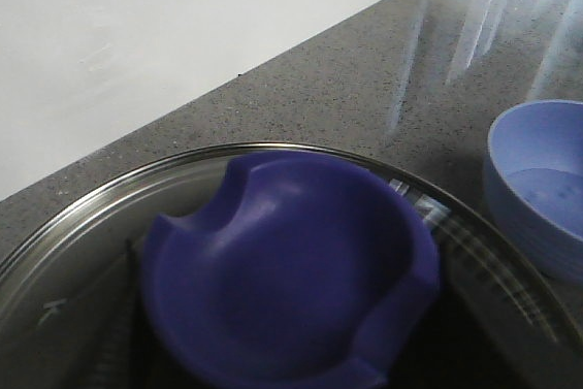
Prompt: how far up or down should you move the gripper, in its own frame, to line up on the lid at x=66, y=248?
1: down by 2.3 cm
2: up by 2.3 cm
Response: 1

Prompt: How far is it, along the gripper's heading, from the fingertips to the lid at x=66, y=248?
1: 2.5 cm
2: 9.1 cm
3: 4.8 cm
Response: 3

